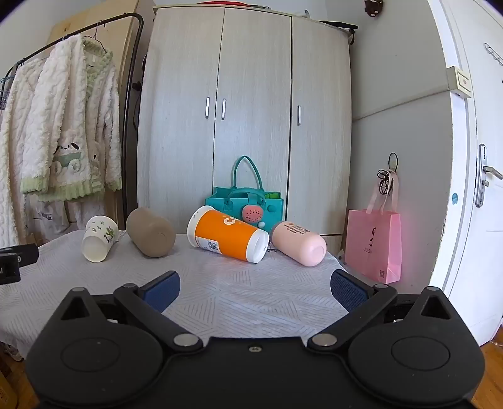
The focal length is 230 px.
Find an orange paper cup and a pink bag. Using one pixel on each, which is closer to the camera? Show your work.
Orange paper cup: pixel (212, 230), depth ≈ 40.9 cm
Pink bag: pixel (374, 233), depth ≈ 83.9 cm
Compare the depths: 40.9 < 83.9
Closer to the camera: orange paper cup
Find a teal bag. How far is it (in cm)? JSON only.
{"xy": [231, 200], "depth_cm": 84.8}
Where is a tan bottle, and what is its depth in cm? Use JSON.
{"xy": [149, 230], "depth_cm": 36.8}
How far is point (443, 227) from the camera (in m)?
0.552
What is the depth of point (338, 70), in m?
1.002
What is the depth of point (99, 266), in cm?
32.8
